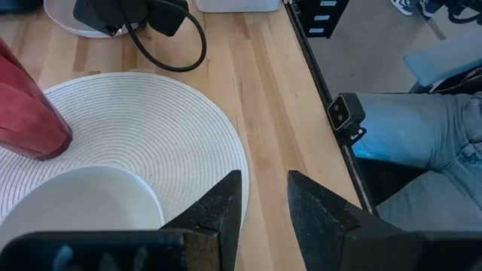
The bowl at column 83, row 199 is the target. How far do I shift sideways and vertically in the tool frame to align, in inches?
Move the gripper 8.2 inches left and 4.7 inches down.
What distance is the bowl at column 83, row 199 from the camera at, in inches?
That's 11.8 inches.
